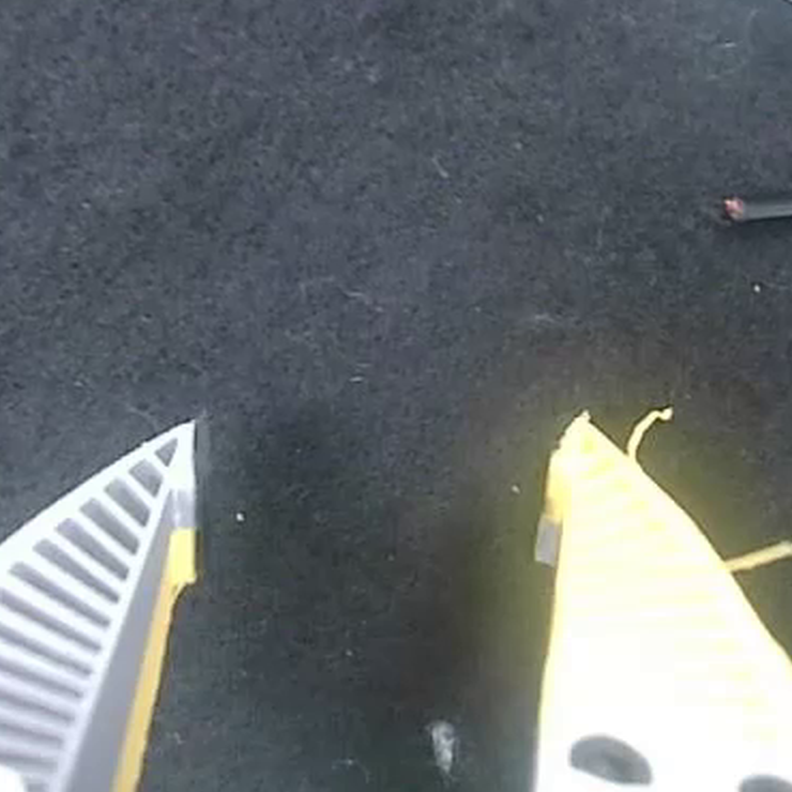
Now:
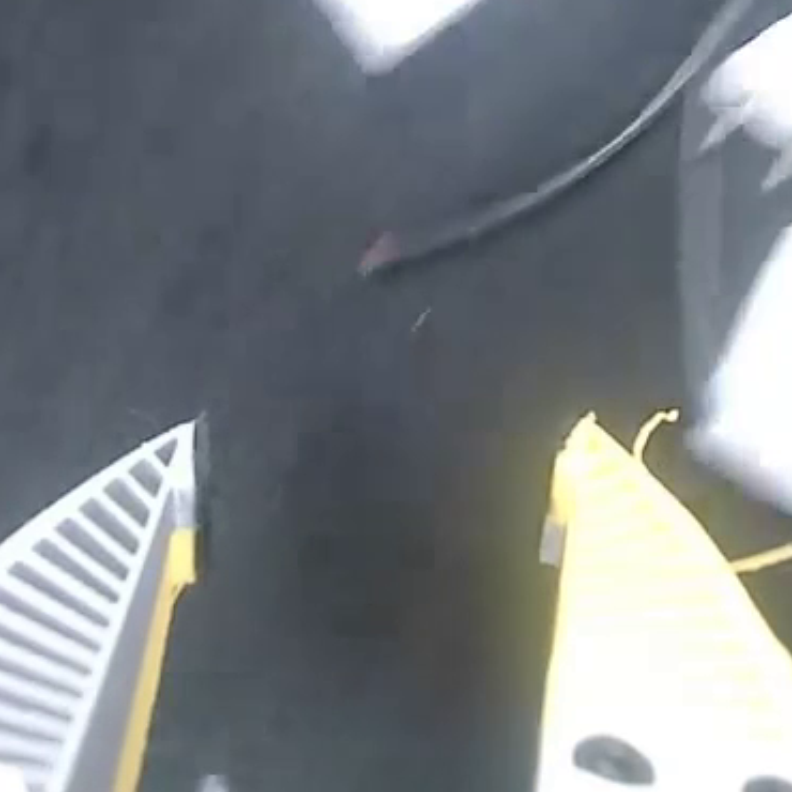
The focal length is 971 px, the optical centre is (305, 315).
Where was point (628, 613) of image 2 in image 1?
on the gripper
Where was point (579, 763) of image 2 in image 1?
on the gripper
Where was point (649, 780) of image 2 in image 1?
on the gripper
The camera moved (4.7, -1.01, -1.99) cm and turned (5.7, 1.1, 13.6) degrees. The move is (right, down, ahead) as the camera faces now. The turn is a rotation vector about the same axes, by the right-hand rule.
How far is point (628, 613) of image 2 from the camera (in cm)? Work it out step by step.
Same point in image 1: it moves with the camera, so can't triangulate
Estimated depth ≈ 9.1 cm
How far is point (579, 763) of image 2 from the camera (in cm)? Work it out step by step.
Same point in image 1: it moves with the camera, so can't triangulate
Estimated depth ≈ 7.5 cm
